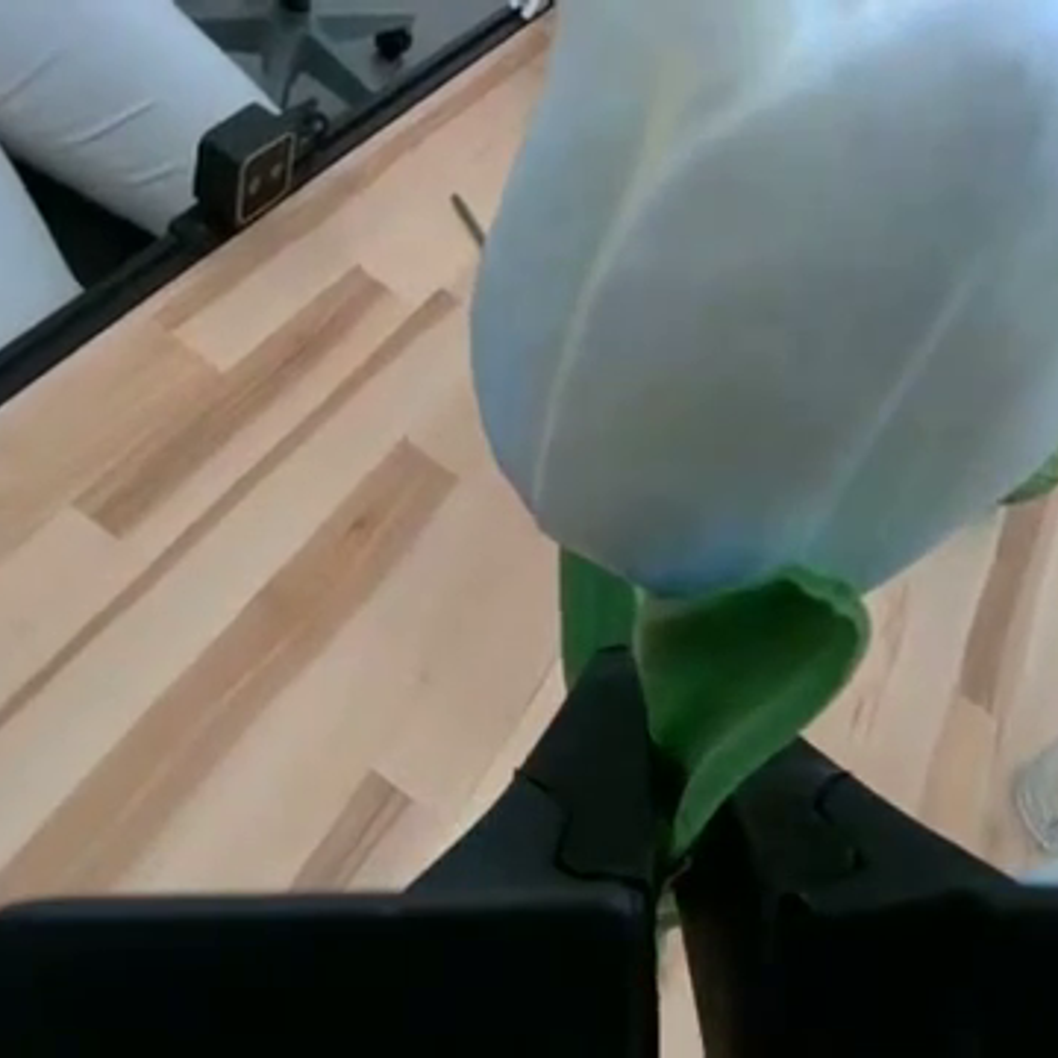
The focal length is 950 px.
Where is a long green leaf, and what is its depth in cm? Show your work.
Position in the image: (747, 656)
Endpoints: (652, 728), (837, 694)
Apparent size = √((837 - 652)² + (728 - 694)²) = 188 px
Actual size ≈ 1.6 cm
Distance from the camera = focal length · actual size / apparent size = 950 · 1.6 / 188 = 8.1 cm
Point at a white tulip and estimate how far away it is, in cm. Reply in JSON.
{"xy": [839, 192], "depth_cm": 6.3}
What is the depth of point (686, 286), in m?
0.069
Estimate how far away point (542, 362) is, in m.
0.078
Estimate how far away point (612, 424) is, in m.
0.076
